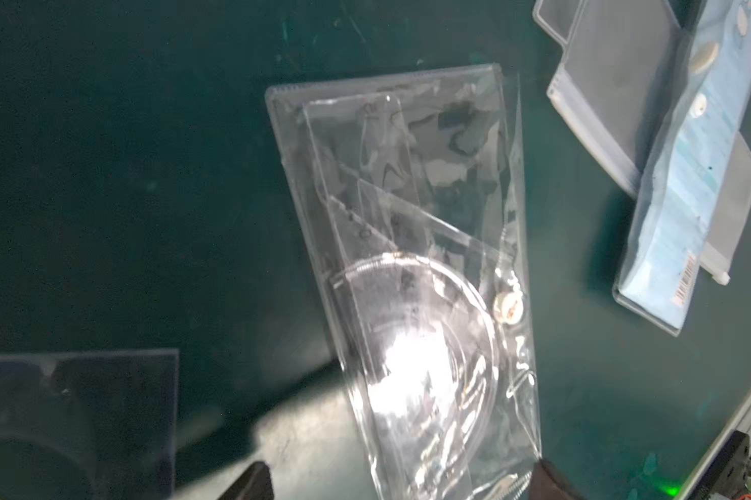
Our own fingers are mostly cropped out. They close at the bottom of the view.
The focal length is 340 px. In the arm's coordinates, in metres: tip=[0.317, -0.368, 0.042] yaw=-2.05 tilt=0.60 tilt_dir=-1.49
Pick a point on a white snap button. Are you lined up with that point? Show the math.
White snap button: pixel (509, 304)
Going straight down, the gripper lands at: (355, 431)
Offset right in the image ≈ 0.072 m
Offset up in the image ≈ 0.036 m
Image right, in the arm's axes = (cos(yaw), sin(yaw)) = (cos(-2.05), sin(-2.05)) = (-0.461, -0.887)
Image up, in the arm's axes = (-sin(yaw), cos(yaw)) = (0.887, -0.461)
Move = offset right × image right + offset up × image up = 0.072 × (-0.461, -0.887) + 0.036 × (0.887, -0.461) = (-0.001, -0.080) m
Goal = tip + move = (0.317, -0.368) + (-0.001, -0.080) = (0.316, -0.448) m
Distance to move = √((-0.001)² + (-0.080)²) = 0.080 m
Lined up (within 0.02 m)? 0.080 ≥ 0.02, so no
